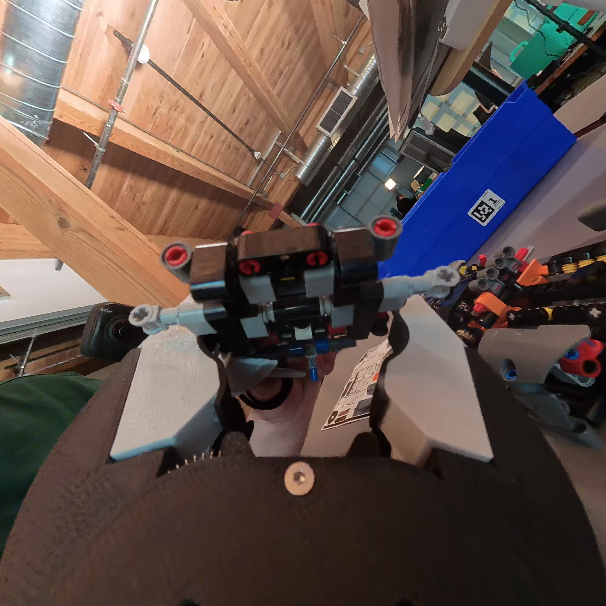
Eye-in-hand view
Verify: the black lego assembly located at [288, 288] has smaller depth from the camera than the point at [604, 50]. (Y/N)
Y
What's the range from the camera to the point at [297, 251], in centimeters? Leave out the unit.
6.7
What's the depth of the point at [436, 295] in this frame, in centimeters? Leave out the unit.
8.7
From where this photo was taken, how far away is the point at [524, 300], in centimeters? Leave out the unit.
14.6
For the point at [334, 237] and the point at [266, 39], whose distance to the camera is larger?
point at [266, 39]
